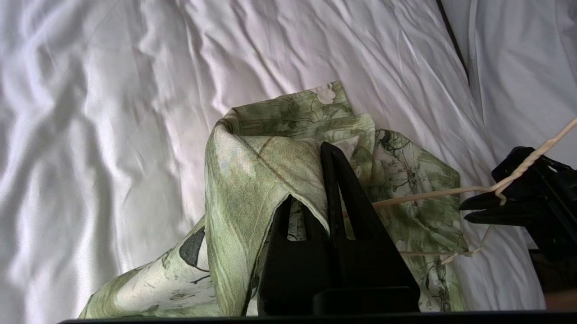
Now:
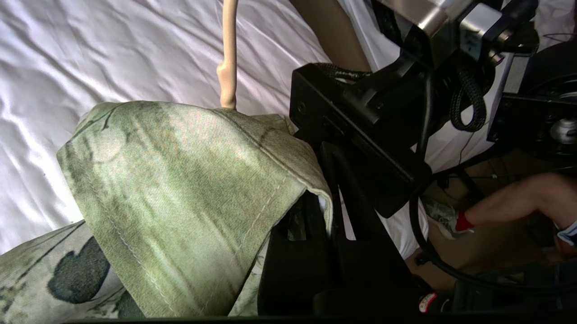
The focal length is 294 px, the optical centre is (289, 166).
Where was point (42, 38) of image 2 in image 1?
[256, 31]
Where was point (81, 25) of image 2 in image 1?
[288, 25]
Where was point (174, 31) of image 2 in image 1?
[361, 51]
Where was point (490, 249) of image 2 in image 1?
out of view
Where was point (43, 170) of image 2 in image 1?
hidden
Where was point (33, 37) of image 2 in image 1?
[248, 27]
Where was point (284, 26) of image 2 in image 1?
[451, 70]
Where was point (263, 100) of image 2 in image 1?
[427, 146]
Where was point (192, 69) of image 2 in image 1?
[373, 96]
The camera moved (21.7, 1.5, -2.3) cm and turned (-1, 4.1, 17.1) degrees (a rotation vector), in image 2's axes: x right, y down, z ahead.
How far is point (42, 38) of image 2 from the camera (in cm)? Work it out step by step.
In image 1: (256, 31)
Lens distortion: small
Without the rotation = (256, 31) rotated by (1, -4.1, -17.1) degrees = (194, 42)
Parallax in x = 194 - 42 = 152 px
Pixels from centre = 194 - 289 = -95 px
Depth = (focal length * move right - pixels from centre * move ahead) / parallax = (294 * 21.7 - (-95) * (-2.3)) / 152 = (6379.8 - 218.5) / 152 = 6161.3 / 152 = 40.5 cm
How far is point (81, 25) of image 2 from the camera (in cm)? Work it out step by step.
In image 1: (288, 25)
Lens distortion: small
Without the rotation = (288, 25) rotated by (1, -4.1, -17.1) degrees = (224, 27)
Parallax in x = 224 - 81 = 143 px
Pixels from centre = 224 - 289 = -65 px
Depth = (focal length * move right - pixels from centre * move ahead) / parallax = (294 * 21.7 - (-65) * (-2.3)) / 143 = (6379.8 - 149.5) / 143 = 6230.3 / 143 = 43.6 cm
